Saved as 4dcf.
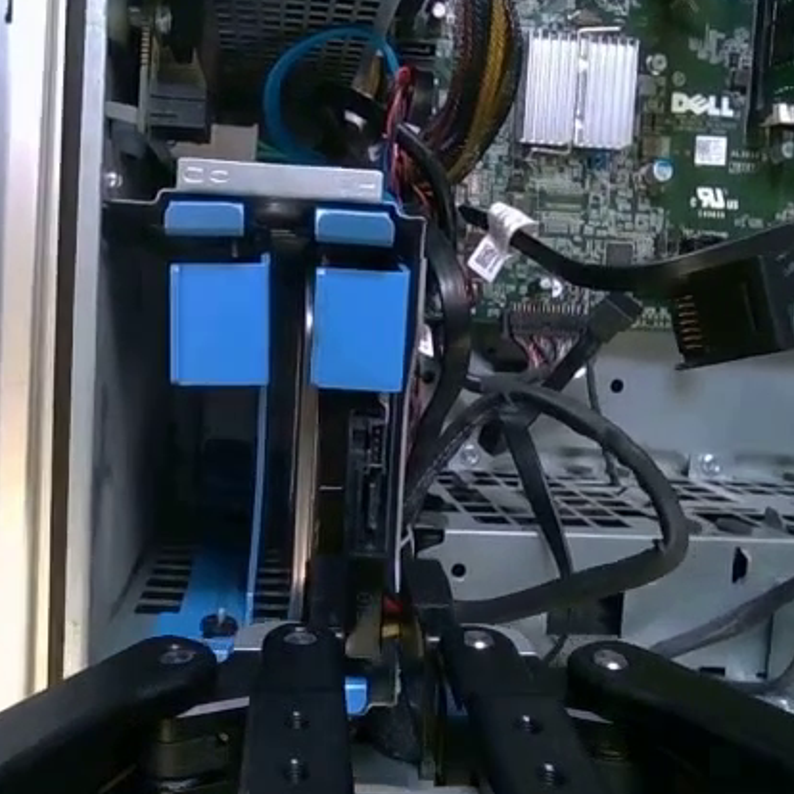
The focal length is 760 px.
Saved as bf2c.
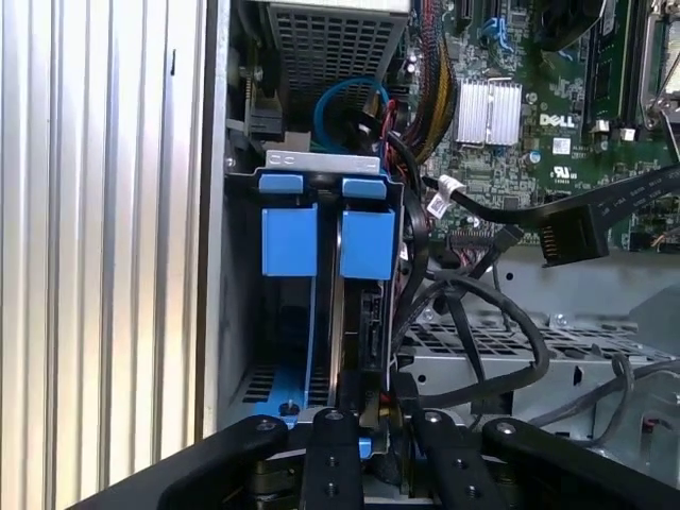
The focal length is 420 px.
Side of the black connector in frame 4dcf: right.
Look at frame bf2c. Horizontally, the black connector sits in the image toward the right.
